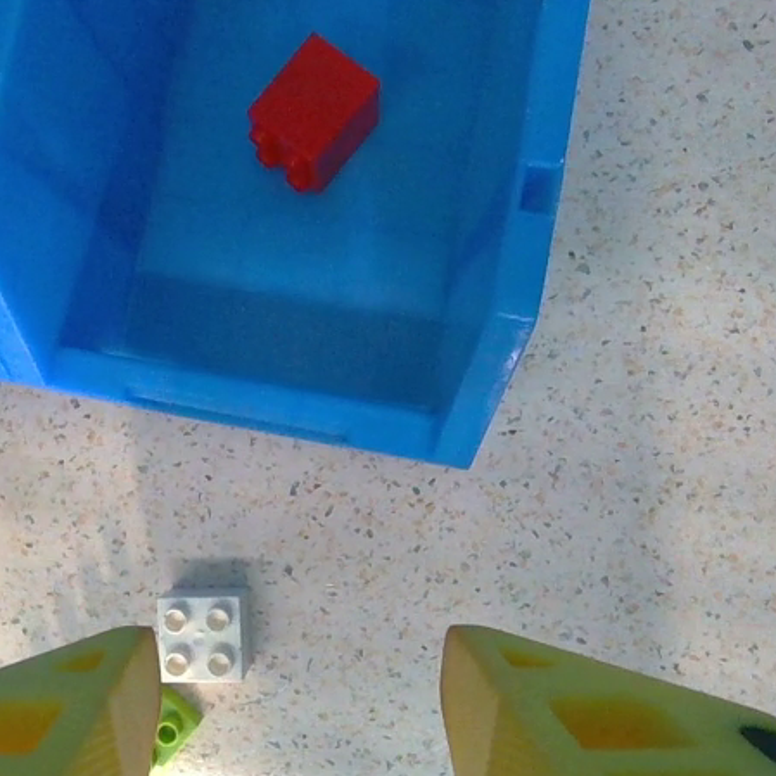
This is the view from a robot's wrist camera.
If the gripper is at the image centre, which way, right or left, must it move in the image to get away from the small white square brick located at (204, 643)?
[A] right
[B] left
[A]

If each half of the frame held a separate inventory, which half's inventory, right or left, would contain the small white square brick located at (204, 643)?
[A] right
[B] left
[B]

